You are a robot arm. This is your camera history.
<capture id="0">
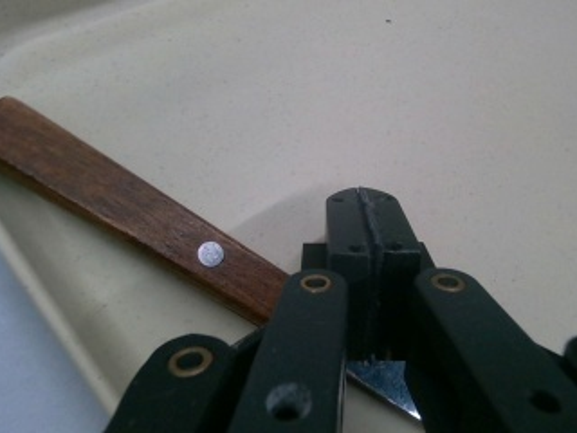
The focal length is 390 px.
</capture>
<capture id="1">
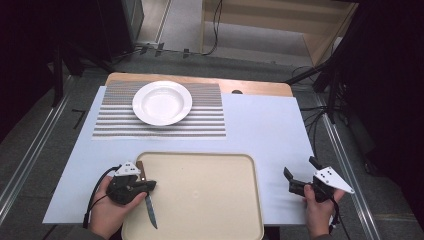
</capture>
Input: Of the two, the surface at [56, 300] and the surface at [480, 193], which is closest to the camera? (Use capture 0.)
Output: the surface at [56, 300]
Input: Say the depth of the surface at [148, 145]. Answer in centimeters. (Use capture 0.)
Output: roughly 11.4 centimeters
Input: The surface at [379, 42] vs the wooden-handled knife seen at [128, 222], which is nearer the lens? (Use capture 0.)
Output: the wooden-handled knife seen at [128, 222]
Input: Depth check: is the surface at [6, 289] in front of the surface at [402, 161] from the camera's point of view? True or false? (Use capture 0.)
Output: true
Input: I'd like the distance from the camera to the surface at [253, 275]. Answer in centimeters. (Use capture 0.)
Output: roughly 9.3 centimeters
